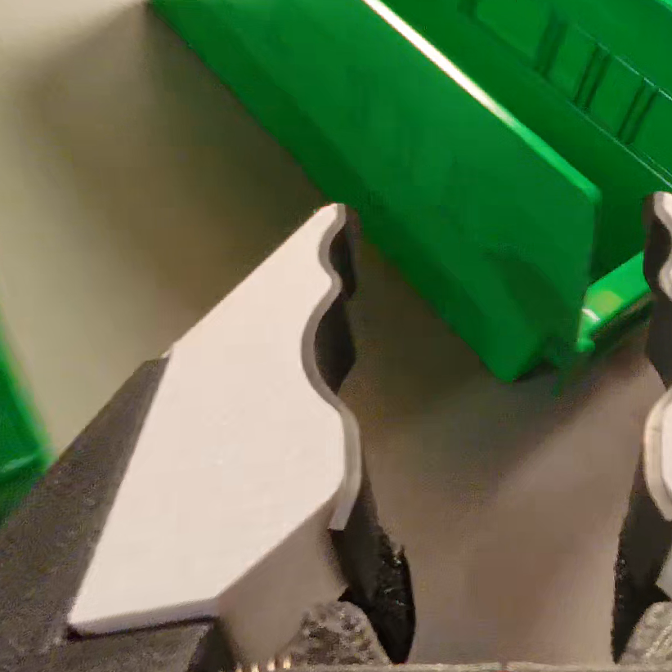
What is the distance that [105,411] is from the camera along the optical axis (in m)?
0.09

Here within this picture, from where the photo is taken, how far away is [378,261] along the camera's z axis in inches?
10.11

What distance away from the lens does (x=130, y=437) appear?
8.9cm

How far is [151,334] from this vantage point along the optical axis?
0.23 metres

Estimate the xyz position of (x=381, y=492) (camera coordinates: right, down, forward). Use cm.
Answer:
(1.6, 4.6, 20.7)

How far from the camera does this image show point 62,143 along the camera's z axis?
0.28 m

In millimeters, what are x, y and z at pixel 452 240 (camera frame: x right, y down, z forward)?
(38, -31, 204)

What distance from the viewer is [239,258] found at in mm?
254

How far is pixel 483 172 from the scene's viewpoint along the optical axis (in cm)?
16.9

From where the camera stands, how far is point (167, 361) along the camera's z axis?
0.10 metres

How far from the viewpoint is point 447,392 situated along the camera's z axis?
0.743ft

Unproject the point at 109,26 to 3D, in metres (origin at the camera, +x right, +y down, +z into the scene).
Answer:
(-0.098, -0.143, 0.324)
